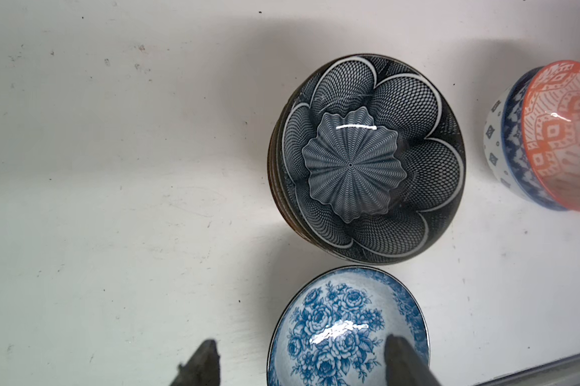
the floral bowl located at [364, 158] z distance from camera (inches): 9.3
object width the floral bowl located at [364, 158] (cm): 11.4
